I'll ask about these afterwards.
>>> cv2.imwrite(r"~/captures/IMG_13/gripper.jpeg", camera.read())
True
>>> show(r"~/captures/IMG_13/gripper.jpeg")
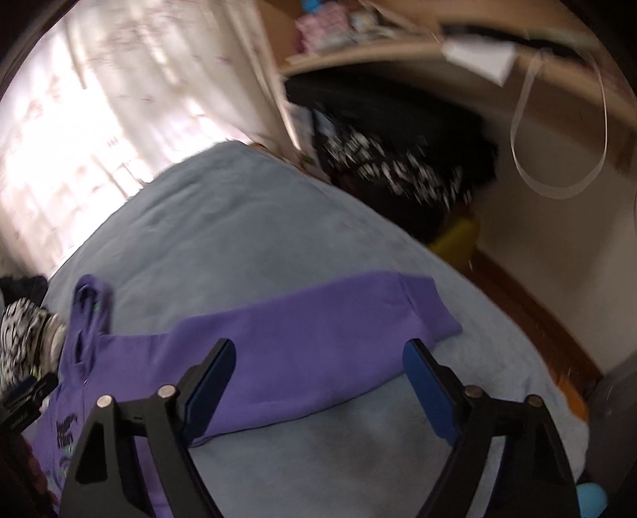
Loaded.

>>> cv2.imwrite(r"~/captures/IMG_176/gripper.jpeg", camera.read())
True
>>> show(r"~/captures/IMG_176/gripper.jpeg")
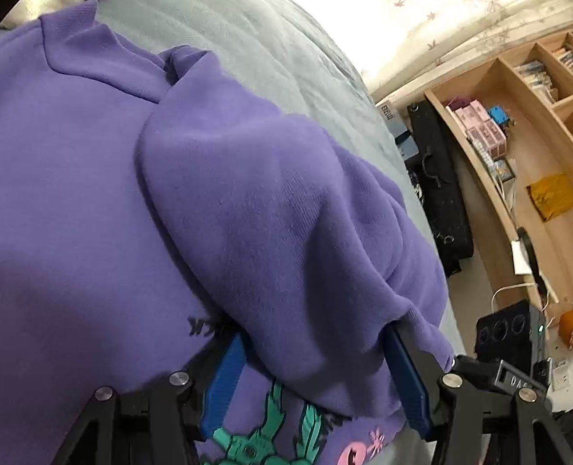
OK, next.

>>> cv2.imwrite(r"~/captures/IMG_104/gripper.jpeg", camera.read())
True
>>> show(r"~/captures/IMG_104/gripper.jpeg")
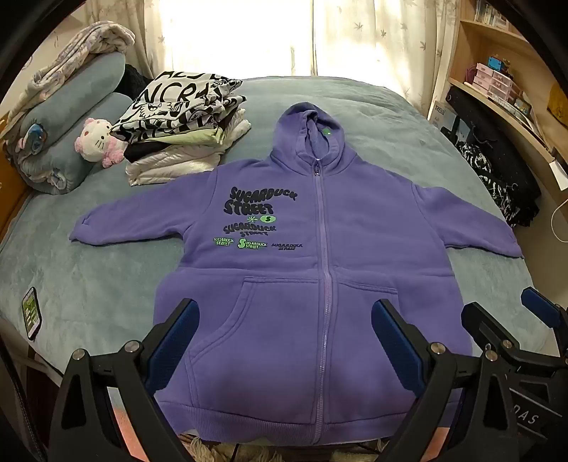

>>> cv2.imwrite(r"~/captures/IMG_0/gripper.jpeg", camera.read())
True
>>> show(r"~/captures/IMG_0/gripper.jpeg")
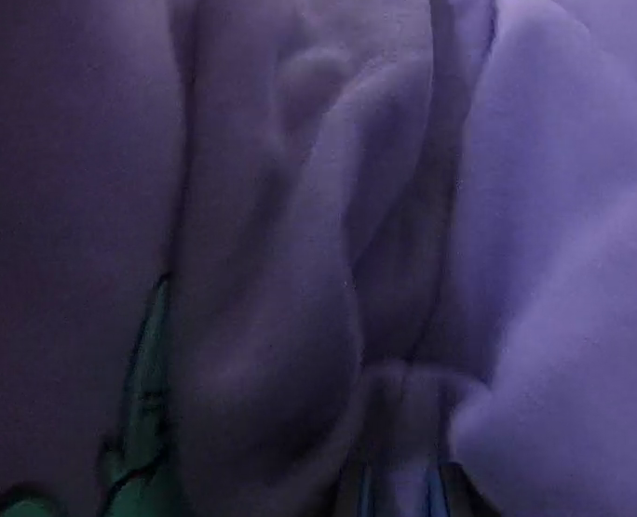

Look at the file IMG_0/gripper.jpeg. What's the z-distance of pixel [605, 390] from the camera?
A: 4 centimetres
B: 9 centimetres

B

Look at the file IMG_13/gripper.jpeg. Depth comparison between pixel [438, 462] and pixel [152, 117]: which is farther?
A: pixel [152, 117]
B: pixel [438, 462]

A

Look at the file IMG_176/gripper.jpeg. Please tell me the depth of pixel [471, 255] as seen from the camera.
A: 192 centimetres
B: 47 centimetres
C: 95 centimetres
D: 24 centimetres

C

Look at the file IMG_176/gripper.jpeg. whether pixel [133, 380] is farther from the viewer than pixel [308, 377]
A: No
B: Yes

A

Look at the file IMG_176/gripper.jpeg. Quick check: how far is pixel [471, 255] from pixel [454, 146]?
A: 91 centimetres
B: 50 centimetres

B

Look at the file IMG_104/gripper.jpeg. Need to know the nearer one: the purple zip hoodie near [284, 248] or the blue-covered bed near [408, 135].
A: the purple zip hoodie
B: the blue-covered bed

A

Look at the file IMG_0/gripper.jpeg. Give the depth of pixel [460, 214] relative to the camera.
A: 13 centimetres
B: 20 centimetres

A

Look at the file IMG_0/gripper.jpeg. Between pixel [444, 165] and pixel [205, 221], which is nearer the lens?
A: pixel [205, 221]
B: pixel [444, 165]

A

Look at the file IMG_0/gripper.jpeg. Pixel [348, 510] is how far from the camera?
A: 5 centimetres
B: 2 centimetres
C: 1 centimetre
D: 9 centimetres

D

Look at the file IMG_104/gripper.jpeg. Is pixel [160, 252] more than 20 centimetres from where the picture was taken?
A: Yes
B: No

A

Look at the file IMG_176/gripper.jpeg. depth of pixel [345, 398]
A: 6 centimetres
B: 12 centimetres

B

